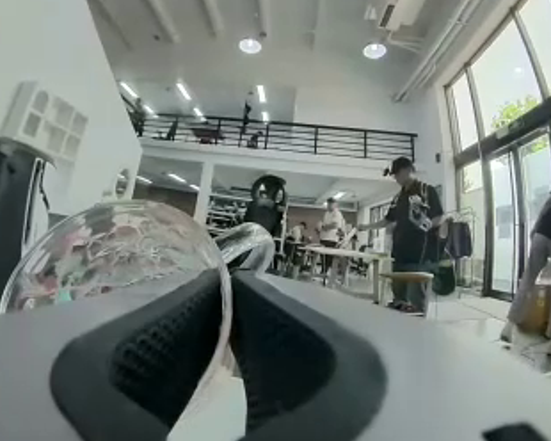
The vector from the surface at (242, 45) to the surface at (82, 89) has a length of 3.93 metres.
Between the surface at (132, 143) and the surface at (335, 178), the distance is 5.04 metres.
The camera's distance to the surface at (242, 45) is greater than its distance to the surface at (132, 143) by 0.94 metres.
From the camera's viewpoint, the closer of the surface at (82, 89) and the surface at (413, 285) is the surface at (413, 285).
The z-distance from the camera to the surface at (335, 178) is 7.06 metres.
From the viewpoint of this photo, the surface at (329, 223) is 5.48 metres away.
